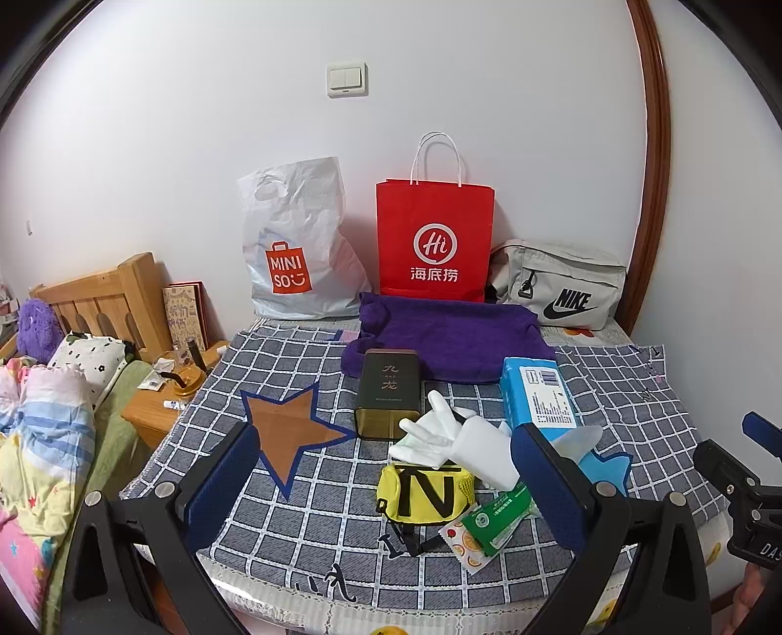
Q: how far is it the red bag seen at (435, 240) to the blue tissue pack seen at (538, 396)
In cm, please. Return JSON.
A: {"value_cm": 34.9}
Q: Which sits closer to the camera, the checked cloth or the dark tin, in this frame? Return JSON.
A: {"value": "checked cloth"}
Q: The dark tin — how wide is it in reality in cm? Return JSON.
A: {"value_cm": 7.8}
Q: From this vantage point, how far off is the red bag in cm? Return JSON.
A: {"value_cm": 55.4}
Q: Who's farther from the camera here, the blue tissue pack or the yellow pouch? Return JSON.
A: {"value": "blue tissue pack"}
